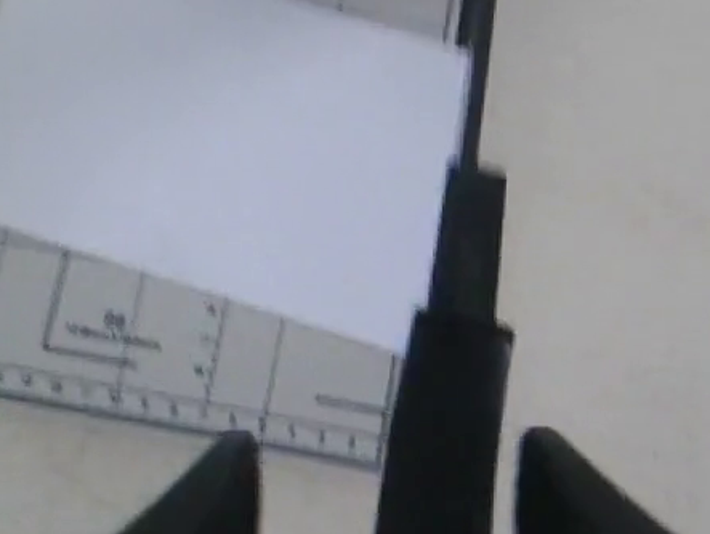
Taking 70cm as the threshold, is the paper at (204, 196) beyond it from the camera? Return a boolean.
false

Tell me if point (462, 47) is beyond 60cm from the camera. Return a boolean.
false

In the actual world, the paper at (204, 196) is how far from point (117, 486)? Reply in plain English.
A string stretched from the paper at (204, 196) to point (117, 486) would measure 11.4cm.

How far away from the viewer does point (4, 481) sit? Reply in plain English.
Point (4, 481) is at a depth of 30.5cm.

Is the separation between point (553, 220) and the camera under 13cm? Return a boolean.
false

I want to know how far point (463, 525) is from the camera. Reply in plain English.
Point (463, 525) lies at roughly 12.5cm from the camera.

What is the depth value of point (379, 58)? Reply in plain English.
Relative to the camera, point (379, 58) sits at a depth of 29.2cm.

